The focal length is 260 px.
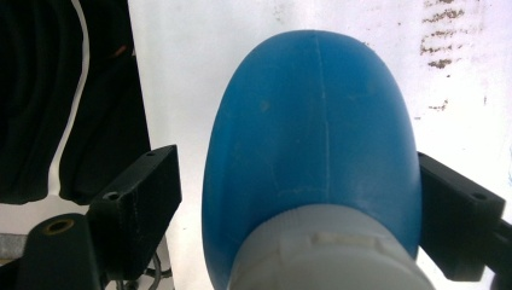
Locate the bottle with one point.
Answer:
(308,121)

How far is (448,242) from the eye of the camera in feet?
0.23

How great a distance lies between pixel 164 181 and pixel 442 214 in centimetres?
8.6

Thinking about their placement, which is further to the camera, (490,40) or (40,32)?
(40,32)

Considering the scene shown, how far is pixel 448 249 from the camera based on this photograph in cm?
7.0

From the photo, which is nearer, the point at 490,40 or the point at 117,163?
the point at 490,40

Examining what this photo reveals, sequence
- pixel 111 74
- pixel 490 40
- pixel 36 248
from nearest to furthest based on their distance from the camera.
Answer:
pixel 36 248, pixel 490 40, pixel 111 74

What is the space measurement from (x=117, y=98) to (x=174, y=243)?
208mm

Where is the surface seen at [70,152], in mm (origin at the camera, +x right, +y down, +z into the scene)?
(-228, 9, 322)

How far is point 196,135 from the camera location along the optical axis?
224 mm

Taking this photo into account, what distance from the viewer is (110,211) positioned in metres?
0.07

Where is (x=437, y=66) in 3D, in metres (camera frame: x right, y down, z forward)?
(0.140, -0.060, 0.199)

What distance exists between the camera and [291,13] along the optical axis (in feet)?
0.65

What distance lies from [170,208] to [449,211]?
87 millimetres

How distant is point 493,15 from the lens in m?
0.19

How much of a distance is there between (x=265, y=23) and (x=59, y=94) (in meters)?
0.25

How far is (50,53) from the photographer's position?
27.1cm

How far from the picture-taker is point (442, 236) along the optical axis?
7.2 centimetres
